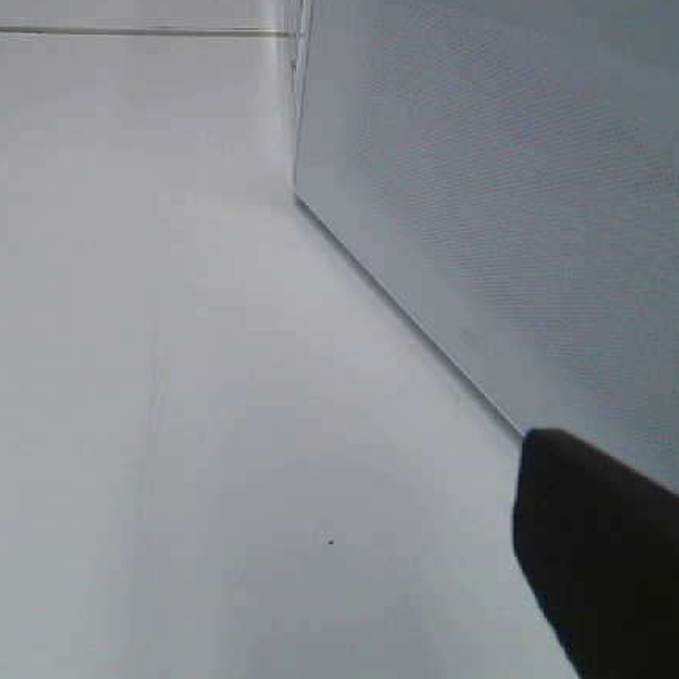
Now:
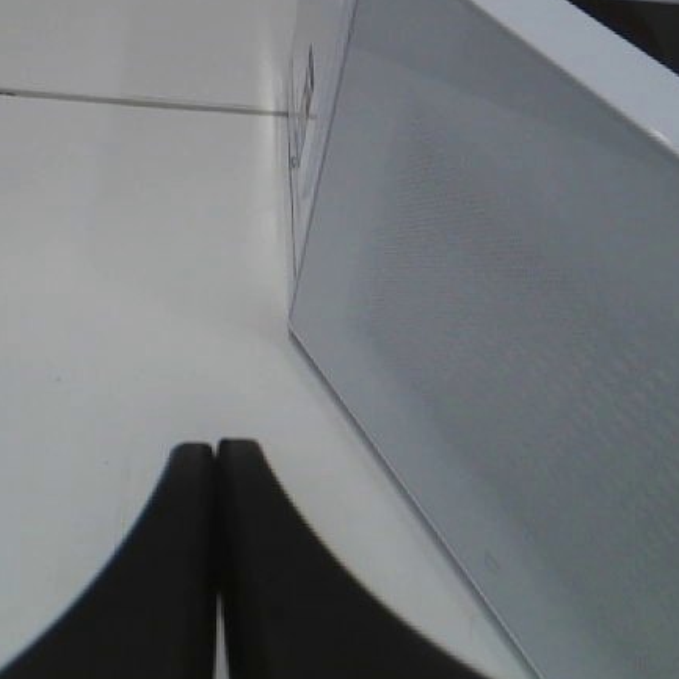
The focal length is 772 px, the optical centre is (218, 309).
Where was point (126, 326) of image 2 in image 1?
[149, 203]
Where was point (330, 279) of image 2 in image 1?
[323, 130]
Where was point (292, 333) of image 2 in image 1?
[296, 196]
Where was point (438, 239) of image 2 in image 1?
[404, 50]
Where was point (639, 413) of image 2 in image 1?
[563, 139]
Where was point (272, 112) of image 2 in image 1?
[274, 33]
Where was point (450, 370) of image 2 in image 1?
[424, 171]
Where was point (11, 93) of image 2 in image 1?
[39, 32]
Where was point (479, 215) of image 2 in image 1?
[432, 14]
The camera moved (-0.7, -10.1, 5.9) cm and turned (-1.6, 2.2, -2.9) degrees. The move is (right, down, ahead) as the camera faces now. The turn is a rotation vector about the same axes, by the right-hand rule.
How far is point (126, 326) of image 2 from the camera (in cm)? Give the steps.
Same point in image 1: (149, 203)
Lens distortion: small
Without the rotation = (149, 203) rotated by (1.6, -2.2, 2.9) degrees = (125, 176)
Disparity in y = 176 - 326 = -150 px
Pixels from centre = 176 - 309 = -133 px
Depth = (focal length * move down - pixels from centre * move ahead) / disparity = (772 * (-10.1) - (-133) * 5.9) / (-150) = (-7797.2 - (-784.7)) / (-150) = -7012.5 / (-150) = 46.8 cm
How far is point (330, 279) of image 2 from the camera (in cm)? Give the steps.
Same point in image 1: (323, 130)
Lens distortion: small
Without the rotation = (323, 130) rotated by (1.6, -2.2, 2.9) degrees = (303, 113)
Disparity in y = 113 - 279 = -166 px
Pixels from centre = 113 - 309 = -196 px
Depth = (focal length * move down - pixels from centre * move ahead) / disparity = (772 * (-10.1) - (-196) * 5.9) / (-166) = (-7797.2 - (-1156.4)) / (-166) = -6640.8 / (-166) = 40.0 cm
